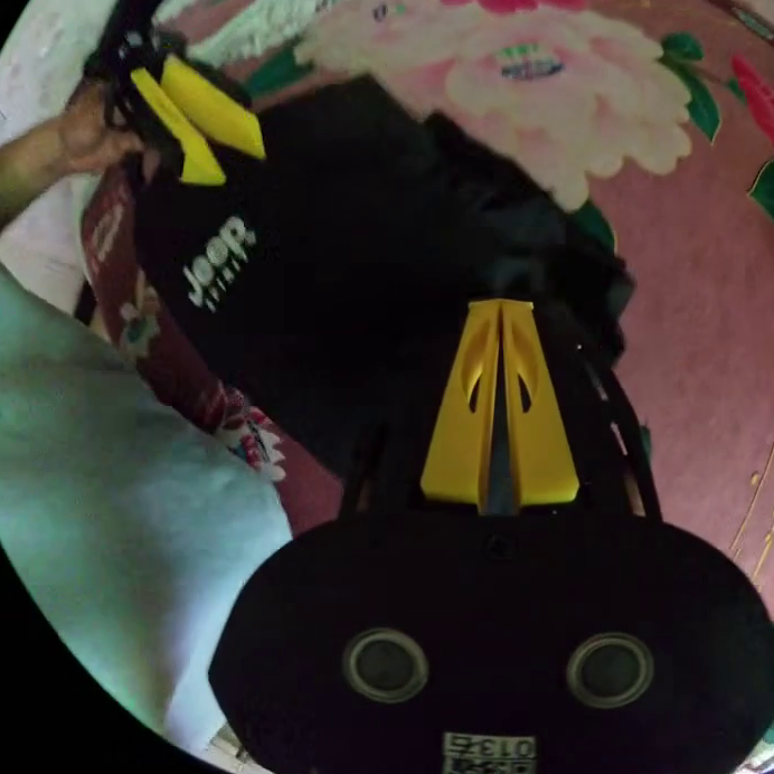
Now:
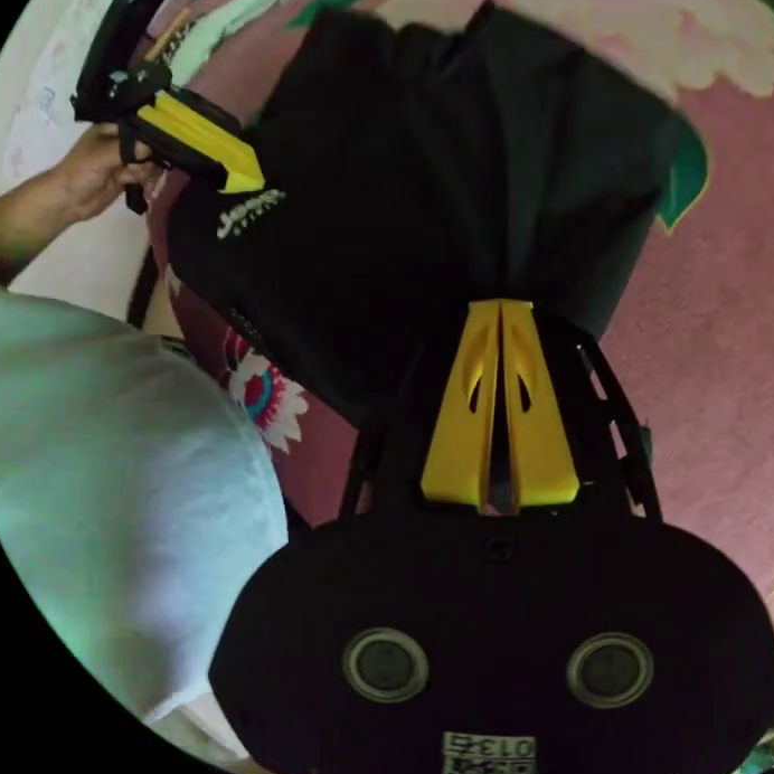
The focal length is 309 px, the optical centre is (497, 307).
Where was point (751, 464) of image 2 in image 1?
[671, 477]
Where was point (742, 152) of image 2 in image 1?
[644, 228]
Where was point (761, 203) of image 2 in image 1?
[659, 270]
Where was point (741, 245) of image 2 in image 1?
[642, 309]
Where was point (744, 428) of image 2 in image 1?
[659, 451]
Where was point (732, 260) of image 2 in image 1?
[635, 322]
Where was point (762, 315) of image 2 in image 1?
[664, 362]
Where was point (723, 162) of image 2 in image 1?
[627, 240]
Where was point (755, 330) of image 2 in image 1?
[659, 374]
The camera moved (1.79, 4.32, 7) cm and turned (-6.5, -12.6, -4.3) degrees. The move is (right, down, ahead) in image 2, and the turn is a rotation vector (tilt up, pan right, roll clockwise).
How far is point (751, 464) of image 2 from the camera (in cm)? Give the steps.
Same point in image 1: (671, 477)
Lens distortion: too large to triangulate
Estimated depth ≈ 24.1 cm
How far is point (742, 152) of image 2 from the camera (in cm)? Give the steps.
Same point in image 1: (644, 228)
Lens distortion: too large to triangulate
Estimated depth ≈ 26.5 cm
